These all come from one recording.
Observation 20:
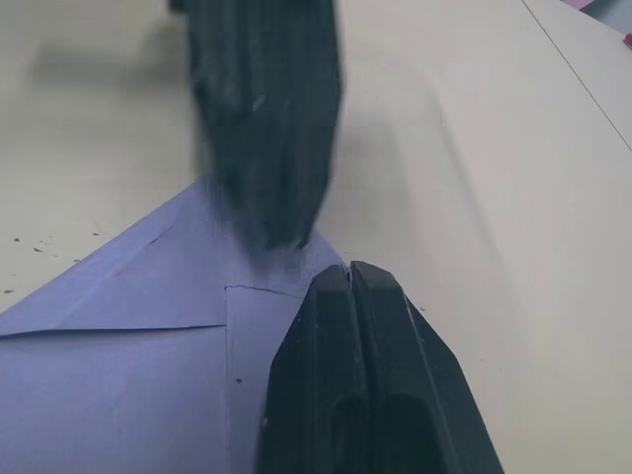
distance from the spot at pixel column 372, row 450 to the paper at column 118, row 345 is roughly 0.055 m
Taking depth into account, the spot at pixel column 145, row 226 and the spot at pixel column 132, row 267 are 0.012 m apart.
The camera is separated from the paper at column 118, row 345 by 0.080 m.
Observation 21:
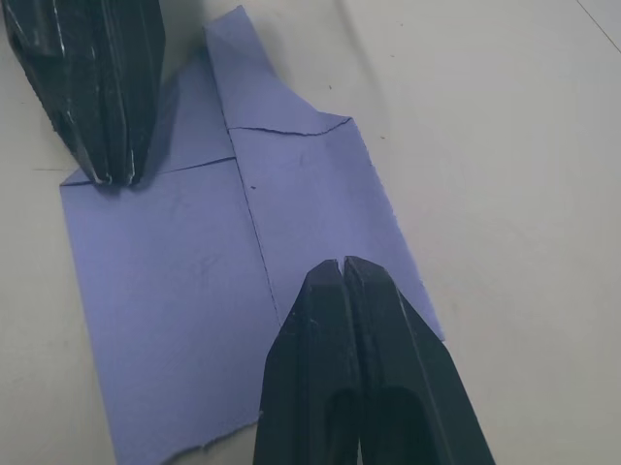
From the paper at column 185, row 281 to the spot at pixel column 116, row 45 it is 0.062 m.
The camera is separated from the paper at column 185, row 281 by 0.101 m.
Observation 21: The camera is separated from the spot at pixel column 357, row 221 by 0.116 m.
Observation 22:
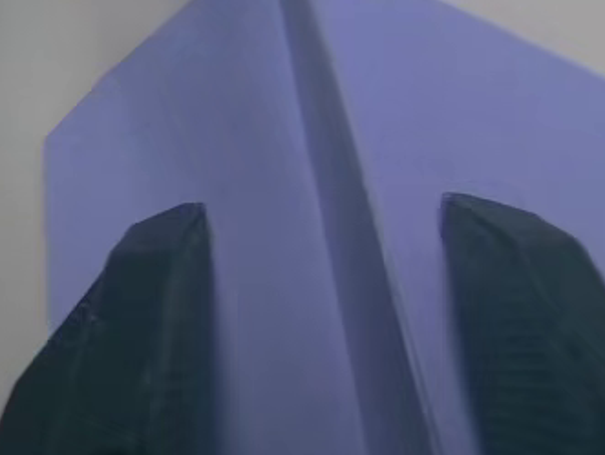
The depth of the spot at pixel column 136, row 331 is 0.069 m.
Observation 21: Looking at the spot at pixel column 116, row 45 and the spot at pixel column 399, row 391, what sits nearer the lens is the spot at pixel column 399, row 391.
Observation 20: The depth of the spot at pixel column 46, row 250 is 0.086 m.
